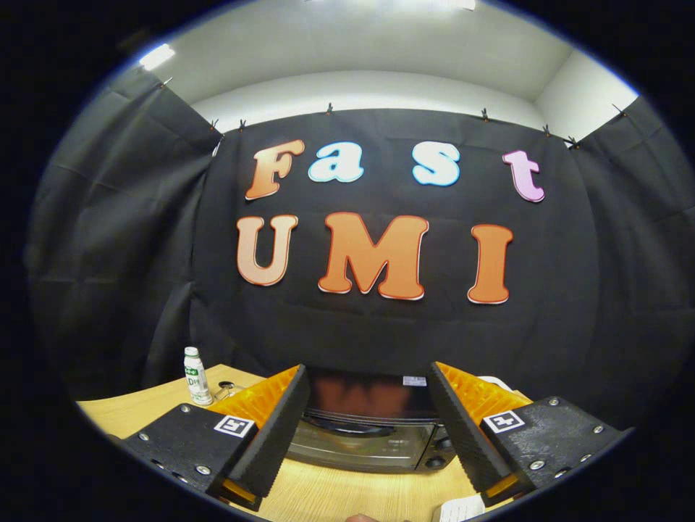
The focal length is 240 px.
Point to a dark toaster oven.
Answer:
[365, 428]

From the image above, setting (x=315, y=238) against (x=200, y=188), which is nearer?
(x=315, y=238)

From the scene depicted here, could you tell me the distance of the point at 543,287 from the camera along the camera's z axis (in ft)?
1.948

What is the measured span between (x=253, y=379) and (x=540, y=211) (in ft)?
3.947

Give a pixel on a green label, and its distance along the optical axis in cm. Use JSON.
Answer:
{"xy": [197, 375], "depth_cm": 38.9}

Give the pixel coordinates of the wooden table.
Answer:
(134, 413)

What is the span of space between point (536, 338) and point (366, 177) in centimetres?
87.5

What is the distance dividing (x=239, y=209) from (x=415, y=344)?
857 mm

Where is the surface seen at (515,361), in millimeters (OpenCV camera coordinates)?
(544, 373, 562)

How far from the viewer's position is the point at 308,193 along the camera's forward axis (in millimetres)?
823

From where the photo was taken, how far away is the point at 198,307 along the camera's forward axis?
826 mm

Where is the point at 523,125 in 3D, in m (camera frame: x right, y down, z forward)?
(0.843, -0.792, 0.729)

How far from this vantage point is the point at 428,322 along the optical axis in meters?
0.654

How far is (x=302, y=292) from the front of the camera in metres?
0.750

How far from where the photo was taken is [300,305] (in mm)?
743

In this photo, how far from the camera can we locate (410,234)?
71.9 centimetres

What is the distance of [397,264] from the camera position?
70.8 cm

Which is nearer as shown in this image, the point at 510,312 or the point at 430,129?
the point at 510,312

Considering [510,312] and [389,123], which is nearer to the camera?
[510,312]

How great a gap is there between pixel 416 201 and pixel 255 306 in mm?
685
